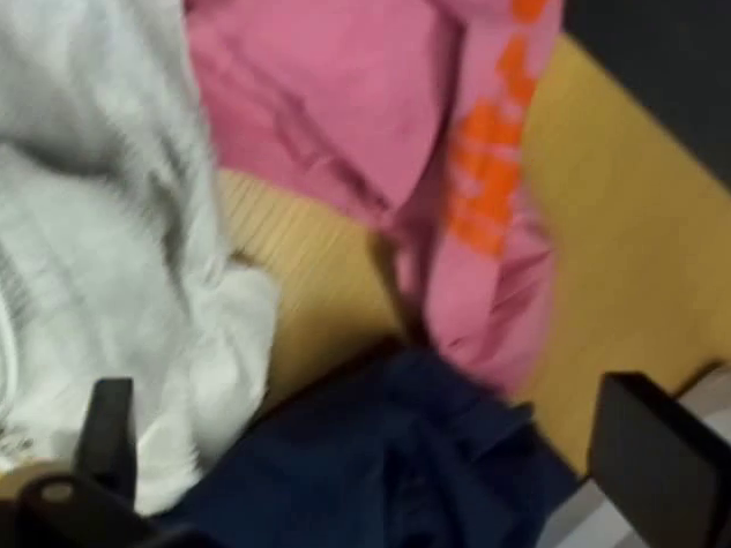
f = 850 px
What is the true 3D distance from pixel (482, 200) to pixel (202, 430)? Roughly 16.8 cm in a straight line.
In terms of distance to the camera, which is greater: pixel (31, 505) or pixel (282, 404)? Probably pixel (282, 404).
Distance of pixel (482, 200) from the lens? 37.7 cm from the camera.
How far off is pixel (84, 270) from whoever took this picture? Pixel (84, 270) sits about 31.4 cm away.
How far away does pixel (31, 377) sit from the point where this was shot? Depth: 32.5 cm.
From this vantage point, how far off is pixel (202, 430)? Somewhere near 40.3 cm.
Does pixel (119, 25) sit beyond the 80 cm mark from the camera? no
